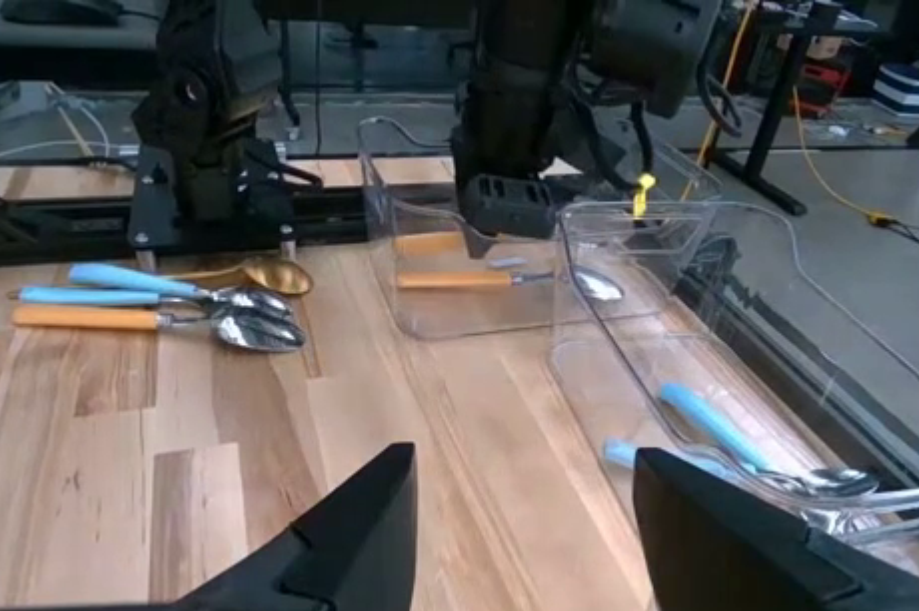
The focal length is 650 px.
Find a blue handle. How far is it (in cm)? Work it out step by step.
Position in the image: (680, 398)
Opposite edges: (666, 386), (767, 468)
Size in pixels = sqrt((767 - 666)**2 + (468 - 386)**2) = 130 px
Actual size ~ 8.5 cm
Depth = focal length * actual size / size in pixels = 650 * 8.5 / 130 = 42.5 cm
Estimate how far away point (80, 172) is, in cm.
60.3
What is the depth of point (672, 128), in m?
3.468
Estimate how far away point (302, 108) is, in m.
3.140
